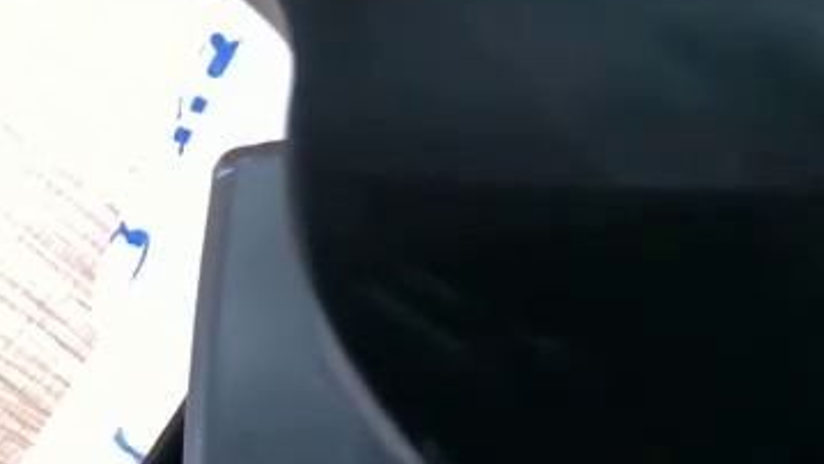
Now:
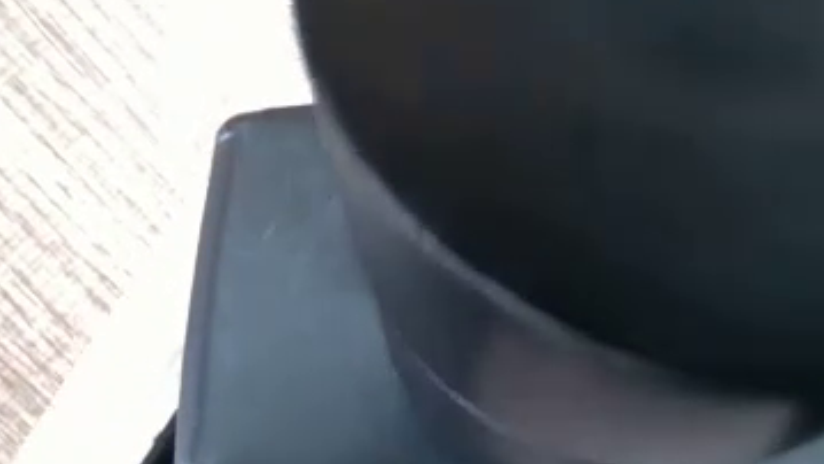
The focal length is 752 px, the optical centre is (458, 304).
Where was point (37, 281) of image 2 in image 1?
out of view
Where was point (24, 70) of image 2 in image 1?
out of view
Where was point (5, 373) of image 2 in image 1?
out of view
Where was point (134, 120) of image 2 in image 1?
out of view
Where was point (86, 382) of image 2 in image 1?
out of view
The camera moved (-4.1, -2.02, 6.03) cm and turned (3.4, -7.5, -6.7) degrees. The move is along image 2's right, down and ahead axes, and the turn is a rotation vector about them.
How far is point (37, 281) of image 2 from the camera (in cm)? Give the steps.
In image 1: out of view, so can't triangulate
Depth by eye ≈ 14.8 cm
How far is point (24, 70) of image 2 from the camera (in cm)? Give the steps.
In image 1: out of view, so can't triangulate
Depth by eye ≈ 15.1 cm
